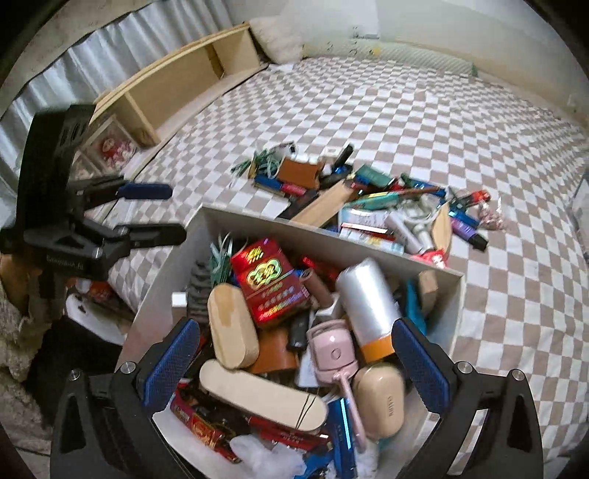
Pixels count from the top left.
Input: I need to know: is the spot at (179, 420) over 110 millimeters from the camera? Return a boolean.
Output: true
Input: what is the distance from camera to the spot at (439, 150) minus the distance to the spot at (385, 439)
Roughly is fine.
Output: around 245 millimeters
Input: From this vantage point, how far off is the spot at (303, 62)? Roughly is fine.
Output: around 850 millimeters
